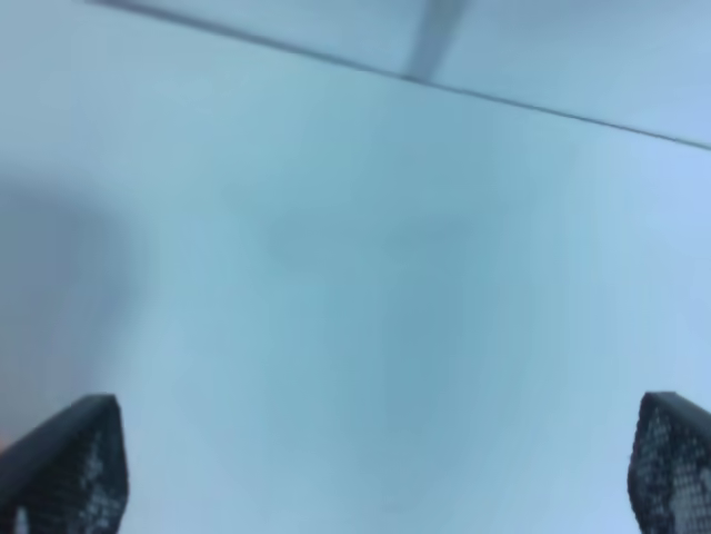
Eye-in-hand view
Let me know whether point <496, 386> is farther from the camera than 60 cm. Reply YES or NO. NO
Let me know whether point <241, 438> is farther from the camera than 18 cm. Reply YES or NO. YES
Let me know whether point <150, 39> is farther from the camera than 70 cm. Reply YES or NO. NO
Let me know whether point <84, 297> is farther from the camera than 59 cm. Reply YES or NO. NO
